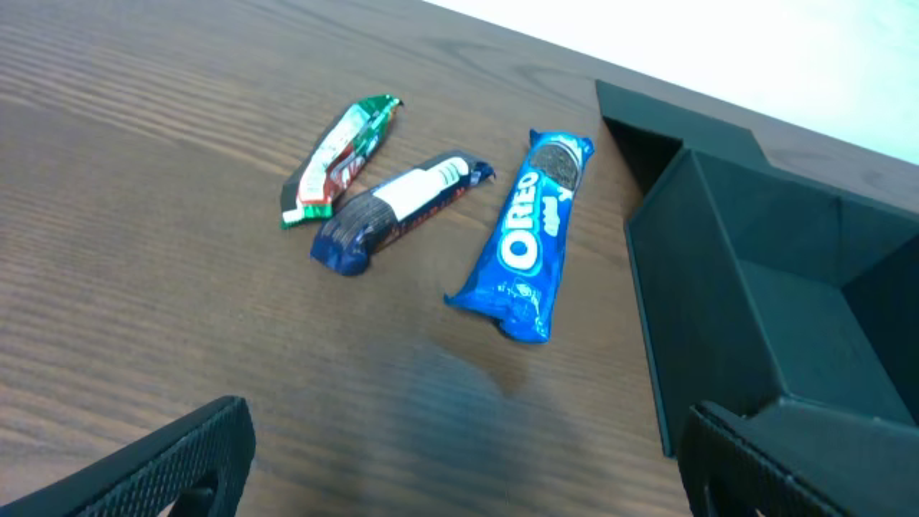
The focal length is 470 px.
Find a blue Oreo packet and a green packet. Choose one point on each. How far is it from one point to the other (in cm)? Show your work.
Blue Oreo packet: at (509, 292), depth: about 24.9 cm
Green packet: at (352, 137), depth: about 30.1 cm
Difference in the image plane: about 13.6 cm
Depth difference = 30.1 - 24.9 = 5.2 cm
Distance = sqrt(difference in the image plane^2 + depth difference^2) = sqrt(13.6^2 + 5.2^2) = 14.6 cm
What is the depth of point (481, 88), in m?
0.44
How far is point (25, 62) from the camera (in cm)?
30.5
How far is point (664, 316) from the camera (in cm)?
28.4
